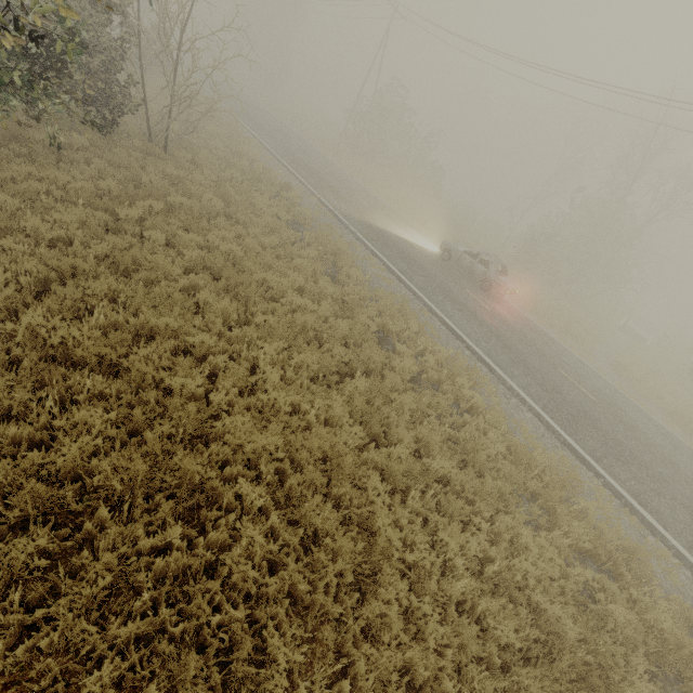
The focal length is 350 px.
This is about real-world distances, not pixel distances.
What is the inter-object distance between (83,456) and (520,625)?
6.09 metres

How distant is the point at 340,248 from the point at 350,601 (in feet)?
34.4

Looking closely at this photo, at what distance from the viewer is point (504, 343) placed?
1232 cm

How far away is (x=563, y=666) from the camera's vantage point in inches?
163

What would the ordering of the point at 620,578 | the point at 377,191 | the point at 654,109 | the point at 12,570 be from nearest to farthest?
1. the point at 12,570
2. the point at 620,578
3. the point at 377,191
4. the point at 654,109

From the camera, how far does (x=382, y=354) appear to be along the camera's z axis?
318 inches

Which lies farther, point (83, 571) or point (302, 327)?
point (302, 327)

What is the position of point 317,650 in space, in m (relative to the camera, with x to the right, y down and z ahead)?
(-0.31, 3.32, 3.79)

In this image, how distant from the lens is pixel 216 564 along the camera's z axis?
4035 mm

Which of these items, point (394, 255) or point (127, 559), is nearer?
point (127, 559)

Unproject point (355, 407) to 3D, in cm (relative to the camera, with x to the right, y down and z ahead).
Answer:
(18, 116, 660)

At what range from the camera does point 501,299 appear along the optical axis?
56.0ft

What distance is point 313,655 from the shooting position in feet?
12.4

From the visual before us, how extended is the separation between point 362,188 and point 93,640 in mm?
25057

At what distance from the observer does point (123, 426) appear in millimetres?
4371

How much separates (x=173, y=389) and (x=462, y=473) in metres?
4.93

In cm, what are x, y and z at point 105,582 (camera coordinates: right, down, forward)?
(-222, 217, 319)

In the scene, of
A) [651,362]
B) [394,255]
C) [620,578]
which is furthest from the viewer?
[651,362]

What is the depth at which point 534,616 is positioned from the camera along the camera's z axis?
4797mm

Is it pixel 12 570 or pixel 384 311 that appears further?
pixel 384 311
